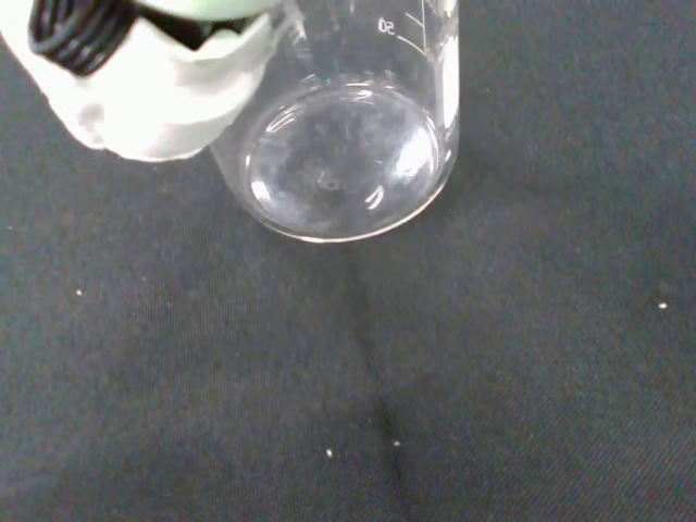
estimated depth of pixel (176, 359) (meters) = 0.152
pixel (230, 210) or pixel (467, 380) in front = pixel (467, 380)
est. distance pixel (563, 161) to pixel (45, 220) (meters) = 0.142
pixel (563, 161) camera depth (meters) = 0.180
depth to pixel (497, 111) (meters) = 0.195
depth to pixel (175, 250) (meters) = 0.172
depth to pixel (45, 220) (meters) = 0.183
